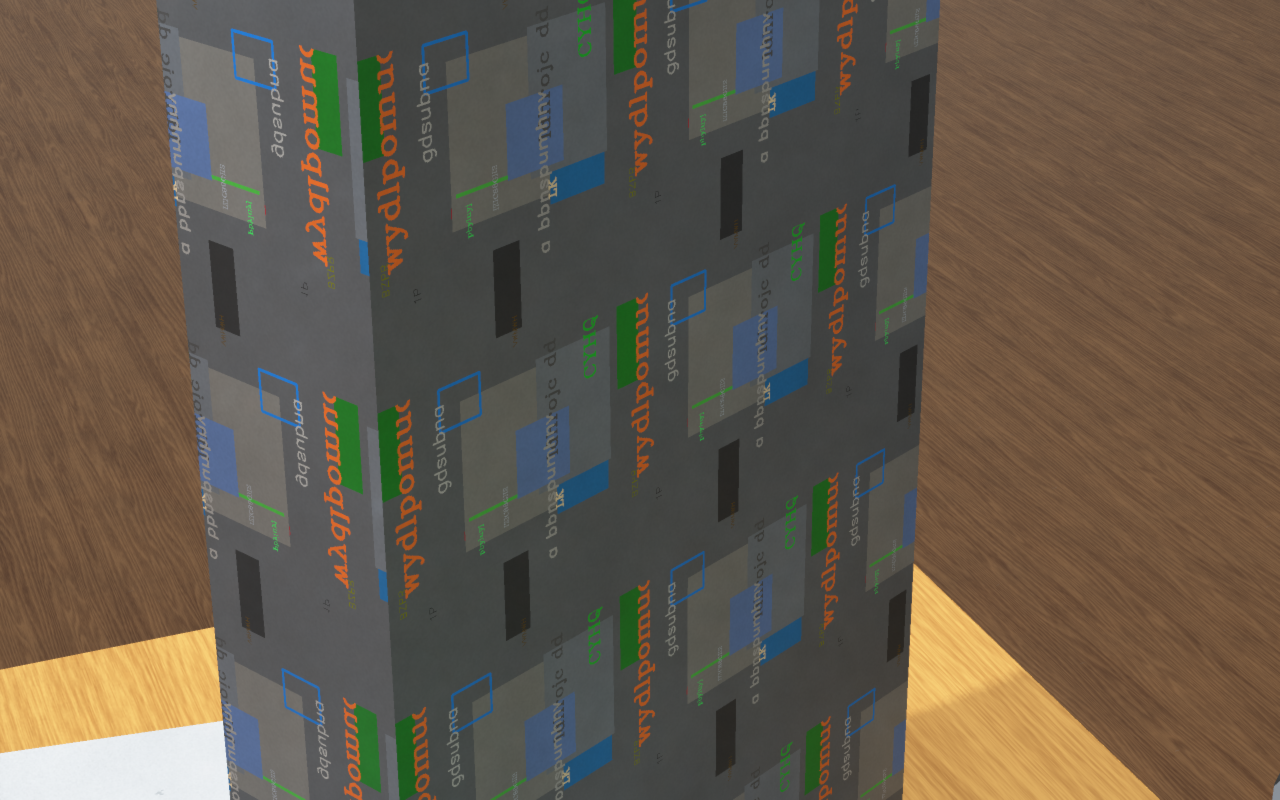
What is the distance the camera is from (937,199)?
148.44 inches

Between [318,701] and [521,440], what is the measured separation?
0.235 ft

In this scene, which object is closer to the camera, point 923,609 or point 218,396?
point 218,396

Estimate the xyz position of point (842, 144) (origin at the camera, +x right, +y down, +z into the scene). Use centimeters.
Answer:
(4.7, -5.9, 57.2)

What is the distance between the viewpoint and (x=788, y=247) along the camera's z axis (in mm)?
567

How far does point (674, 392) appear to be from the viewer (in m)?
0.55

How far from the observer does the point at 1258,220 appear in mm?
3682

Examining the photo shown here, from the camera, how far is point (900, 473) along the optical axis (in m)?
0.63

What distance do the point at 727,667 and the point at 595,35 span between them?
17.4 cm

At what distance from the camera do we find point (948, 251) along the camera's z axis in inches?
140.87

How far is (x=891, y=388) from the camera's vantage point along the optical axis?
0.62m

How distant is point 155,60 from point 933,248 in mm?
1595

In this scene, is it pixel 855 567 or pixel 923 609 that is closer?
pixel 855 567

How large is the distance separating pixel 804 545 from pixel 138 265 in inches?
119.93

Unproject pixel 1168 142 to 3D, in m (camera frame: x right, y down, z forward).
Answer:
(0.857, -0.417, 3.999)

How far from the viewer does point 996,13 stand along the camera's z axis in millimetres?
4664

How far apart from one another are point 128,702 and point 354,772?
0.866ft

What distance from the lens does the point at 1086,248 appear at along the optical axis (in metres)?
3.58

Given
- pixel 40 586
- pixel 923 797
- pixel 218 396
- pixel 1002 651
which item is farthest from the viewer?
pixel 40 586

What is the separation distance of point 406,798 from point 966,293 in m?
2.97

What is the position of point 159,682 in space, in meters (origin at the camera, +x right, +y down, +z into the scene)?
(-0.152, 0.089, 0.779)

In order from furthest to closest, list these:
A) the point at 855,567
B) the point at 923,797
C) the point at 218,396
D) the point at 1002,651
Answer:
the point at 1002,651, the point at 923,797, the point at 855,567, the point at 218,396
